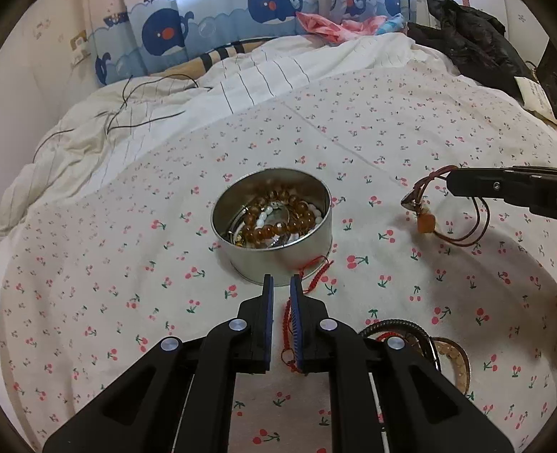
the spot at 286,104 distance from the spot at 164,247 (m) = 0.313
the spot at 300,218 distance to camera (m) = 0.190
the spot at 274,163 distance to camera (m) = 0.280
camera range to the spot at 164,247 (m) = 0.217
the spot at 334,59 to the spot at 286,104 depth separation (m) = 0.141
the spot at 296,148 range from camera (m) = 0.287
